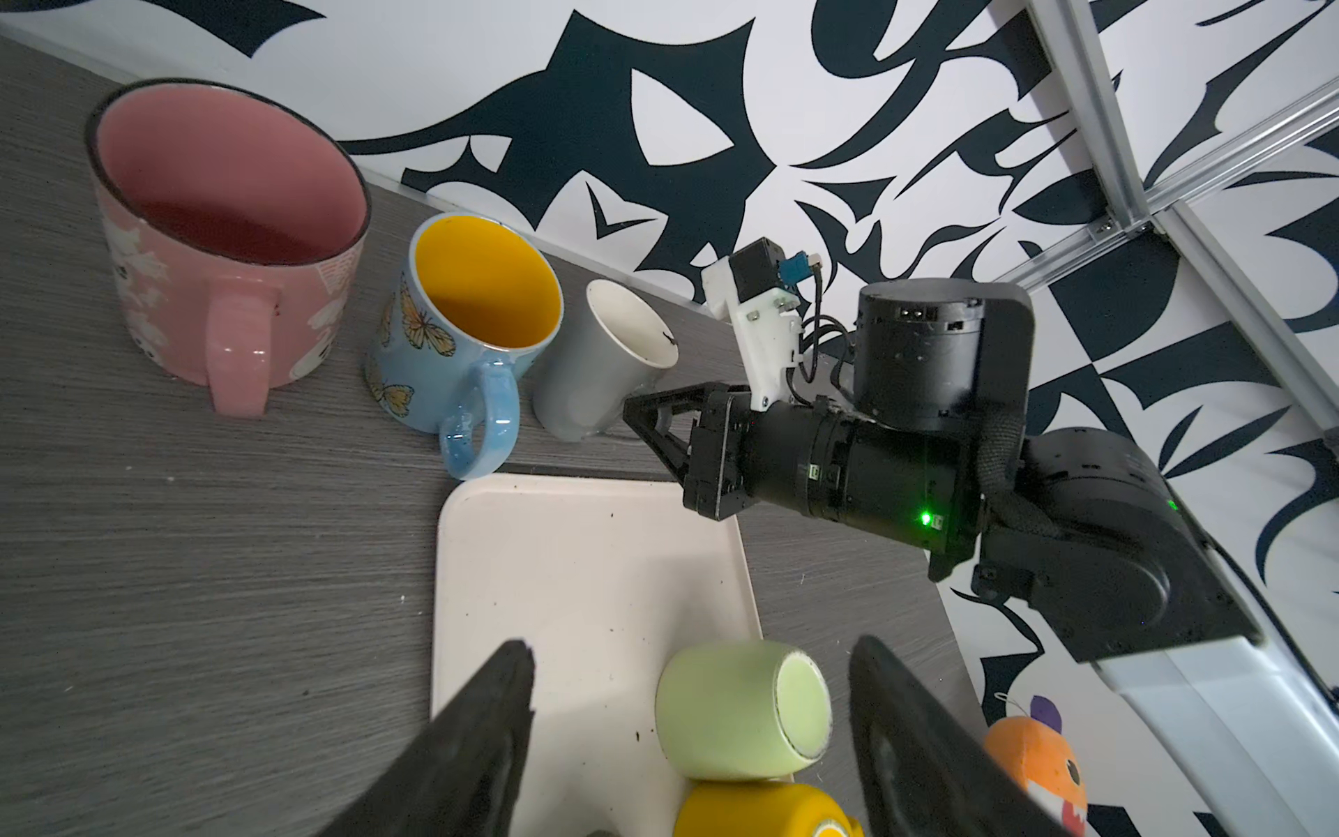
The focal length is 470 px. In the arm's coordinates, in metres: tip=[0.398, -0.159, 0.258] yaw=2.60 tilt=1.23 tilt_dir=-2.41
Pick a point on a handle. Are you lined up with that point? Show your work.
Handle: at (471, 463)
Going straight down, the gripper lands at: (387, 740)
Offset right in the picture ≈ -0.013 m, ignoring height (the point only appears right of the landing spot because of the viewpoint)
Offset up in the picture ≈ 0.121 m
Picture right, in the arm's axes = (cos(yaw), sin(yaw)) = (cos(2.60), sin(2.60)) = (-0.857, 0.516)
Picture up, in the arm's axes = (-sin(yaw), cos(yaw)) = (-0.516, -0.857)
Move = offset right × picture right + offset up × picture up = -0.013 × (-0.857, 0.516) + 0.121 × (-0.516, -0.857) = (-0.051, -0.110) m
Goal = tip + move = (0.398, -0.159) + (-0.051, -0.110) = (0.347, -0.269) m
Distance to move = √((-0.051)² + (-0.110)²) = 0.121 m
Lined up (within 0.02 m)? 0.121 ≥ 0.02, so no
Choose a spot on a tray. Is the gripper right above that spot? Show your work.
Tray: at (588, 568)
Going straight down, the gripper lands at: (387, 740)
Offset right in the picture ≈ 0.099 m
Offset up in the picture ≈ 0.105 m
Picture right, in the arm's axes = (cos(yaw), sin(yaw)) = (cos(2.60), sin(2.60)) = (-0.857, 0.516)
Picture up, in the arm's axes = (-sin(yaw), cos(yaw)) = (-0.516, -0.857)
Move = offset right × picture right + offset up × picture up = 0.099 × (-0.857, 0.516) + 0.105 × (-0.516, -0.857) = (-0.139, -0.039) m
Goal = tip + move = (0.398, -0.159) + (-0.139, -0.039) = (0.259, -0.198) m
Distance to move = √((-0.139)² + (-0.039)²) = 0.144 m
Lined up (within 0.02 m)? 0.144 ≥ 0.02, so no
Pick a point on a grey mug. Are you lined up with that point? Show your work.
Grey mug: at (611, 353)
Going straight down, the gripper lands at: (387, 740)
Offset right in the picture ≈ 0.039 m
Offset up in the picture ≈ 0.194 m
Picture right, in the arm's axes = (cos(yaw), sin(yaw)) = (cos(2.60), sin(2.60)) = (-0.857, 0.516)
Picture up, in the arm's axes = (-sin(yaw), cos(yaw)) = (-0.516, -0.857)
Move = offset right × picture right + offset up × picture up = 0.039 × (-0.857, 0.516) + 0.194 × (-0.516, -0.857) = (-0.134, -0.146) m
Goal = tip + move = (0.398, -0.159) + (-0.134, -0.146) = (0.264, -0.305) m
Distance to move = √((-0.134)² + (-0.146)²) = 0.198 m
Lined up (within 0.02 m)? 0.198 ≥ 0.02, so no
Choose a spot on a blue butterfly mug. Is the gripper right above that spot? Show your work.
Blue butterfly mug: at (485, 280)
Going straight down, the gripper lands at: (387, 740)
Offset right in the picture ≈ -0.043 m, ignoring height (the point only appears right of the landing spot because of the viewpoint)
Offset up in the picture ≈ 0.218 m
Picture right, in the arm's axes = (cos(yaw), sin(yaw)) = (cos(2.60), sin(2.60)) = (-0.857, 0.516)
Picture up, in the arm's axes = (-sin(yaw), cos(yaw)) = (-0.516, -0.857)
Move = offset right × picture right + offset up × picture up = -0.043 × (-0.857, 0.516) + 0.218 × (-0.516, -0.857) = (-0.076, -0.209) m
Goal = tip + move = (0.398, -0.159) + (-0.076, -0.209) = (0.322, -0.368) m
Distance to move = √((-0.076)² + (-0.209)²) = 0.222 m
Lined up (within 0.02 m)? 0.222 ≥ 0.02, so no
